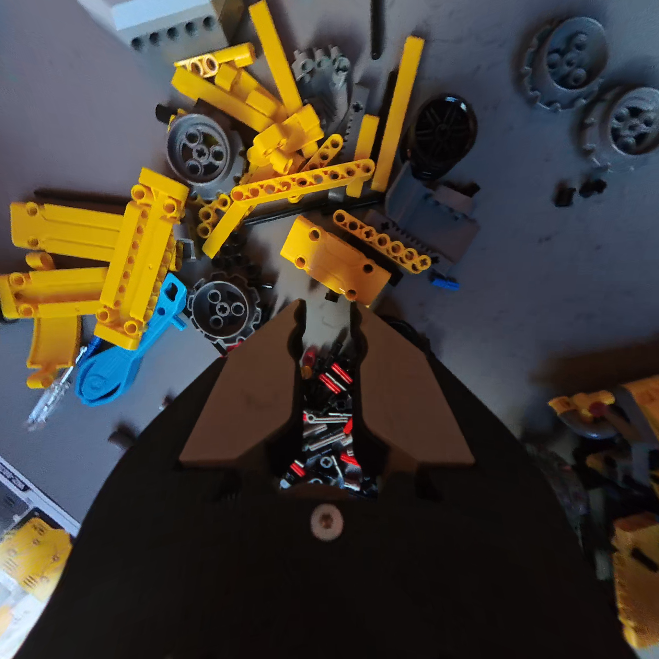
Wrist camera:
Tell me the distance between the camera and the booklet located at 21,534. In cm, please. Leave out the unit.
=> 18.1
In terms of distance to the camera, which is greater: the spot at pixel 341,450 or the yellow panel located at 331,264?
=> spot at pixel 341,450
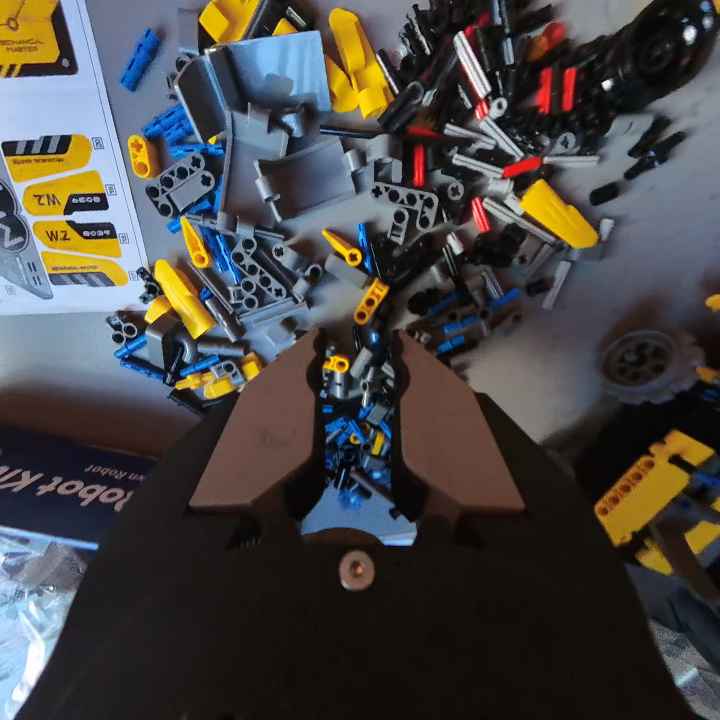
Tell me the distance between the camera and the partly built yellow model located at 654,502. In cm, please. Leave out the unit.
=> 15.0
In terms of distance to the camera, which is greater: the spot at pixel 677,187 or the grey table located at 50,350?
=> grey table located at 50,350
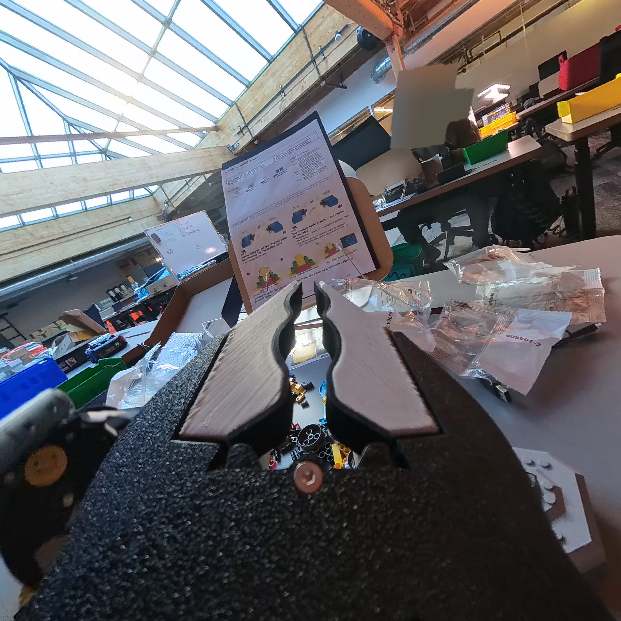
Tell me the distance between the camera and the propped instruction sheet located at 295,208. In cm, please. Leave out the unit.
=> 58.1
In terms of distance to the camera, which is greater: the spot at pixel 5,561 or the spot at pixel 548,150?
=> spot at pixel 548,150
